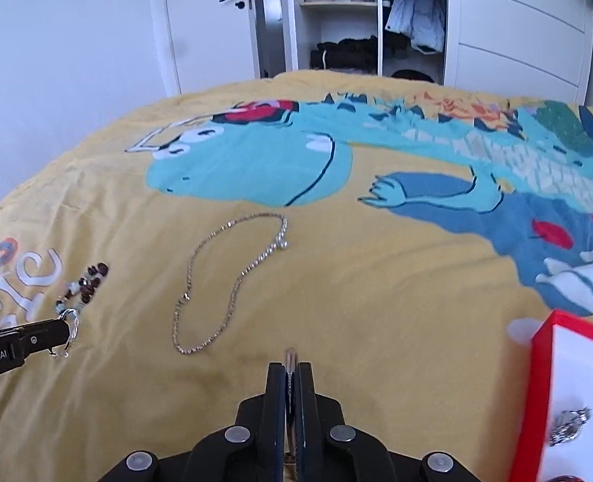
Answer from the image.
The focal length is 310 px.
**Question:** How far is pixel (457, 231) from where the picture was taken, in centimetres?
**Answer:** 28.9 centimetres

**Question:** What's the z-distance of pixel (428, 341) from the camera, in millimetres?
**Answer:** 200 millimetres

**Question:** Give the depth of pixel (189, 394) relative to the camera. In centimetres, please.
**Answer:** 18.2 centimetres

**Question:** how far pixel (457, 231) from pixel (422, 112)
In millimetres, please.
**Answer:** 462 millimetres

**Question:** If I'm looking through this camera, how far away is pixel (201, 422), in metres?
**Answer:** 0.167 metres

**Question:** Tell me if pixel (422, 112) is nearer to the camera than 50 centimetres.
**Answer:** no

